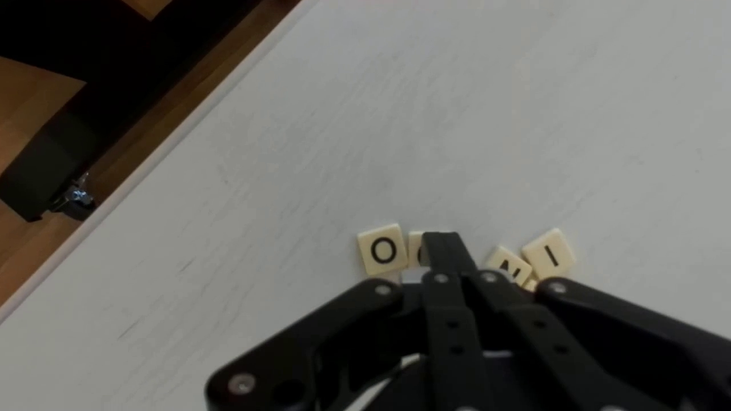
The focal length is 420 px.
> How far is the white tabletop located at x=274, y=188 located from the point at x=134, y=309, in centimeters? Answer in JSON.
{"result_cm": 8}
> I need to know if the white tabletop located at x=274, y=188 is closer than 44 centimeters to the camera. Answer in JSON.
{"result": true}
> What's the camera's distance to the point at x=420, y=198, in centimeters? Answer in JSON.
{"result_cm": 18}
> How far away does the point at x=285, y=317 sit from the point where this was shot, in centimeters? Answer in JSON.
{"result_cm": 18}
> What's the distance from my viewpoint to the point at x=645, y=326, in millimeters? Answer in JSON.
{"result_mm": 102}
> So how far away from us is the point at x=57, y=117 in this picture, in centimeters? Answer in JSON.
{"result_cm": 60}
